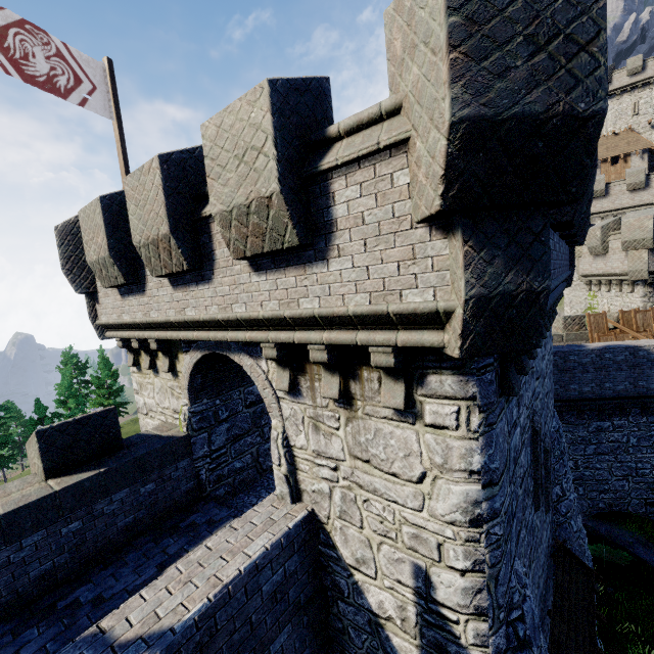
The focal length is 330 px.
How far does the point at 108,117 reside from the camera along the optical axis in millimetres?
8672

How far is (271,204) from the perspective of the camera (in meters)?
3.87

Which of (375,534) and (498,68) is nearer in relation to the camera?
(498,68)

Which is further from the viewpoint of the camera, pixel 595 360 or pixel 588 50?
pixel 595 360

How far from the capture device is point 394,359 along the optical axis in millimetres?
3867

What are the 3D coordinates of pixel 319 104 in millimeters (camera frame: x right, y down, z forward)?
(-99, -2878, 4234)

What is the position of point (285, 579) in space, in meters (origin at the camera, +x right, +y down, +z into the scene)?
(-0.64, 3.90, 5.04)

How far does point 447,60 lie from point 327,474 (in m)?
5.28

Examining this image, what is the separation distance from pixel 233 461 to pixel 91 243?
6182 mm

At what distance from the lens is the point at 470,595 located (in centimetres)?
412

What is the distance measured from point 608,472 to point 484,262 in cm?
2134

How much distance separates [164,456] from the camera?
719 centimetres

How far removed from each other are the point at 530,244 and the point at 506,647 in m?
5.28

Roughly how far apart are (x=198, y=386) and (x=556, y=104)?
777cm

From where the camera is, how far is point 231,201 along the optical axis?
4.20 m

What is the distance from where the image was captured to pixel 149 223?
18.1 feet

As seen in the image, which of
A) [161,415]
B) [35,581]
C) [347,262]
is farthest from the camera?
[161,415]

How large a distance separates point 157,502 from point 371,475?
17.0 feet

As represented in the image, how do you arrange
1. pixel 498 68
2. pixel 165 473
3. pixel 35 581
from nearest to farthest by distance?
pixel 498 68 → pixel 35 581 → pixel 165 473

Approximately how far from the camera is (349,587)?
17.6 ft

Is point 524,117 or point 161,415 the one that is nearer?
point 524,117

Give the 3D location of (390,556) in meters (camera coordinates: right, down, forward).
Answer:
(0.93, 3.33, 4.75)

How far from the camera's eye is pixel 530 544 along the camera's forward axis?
21.1ft
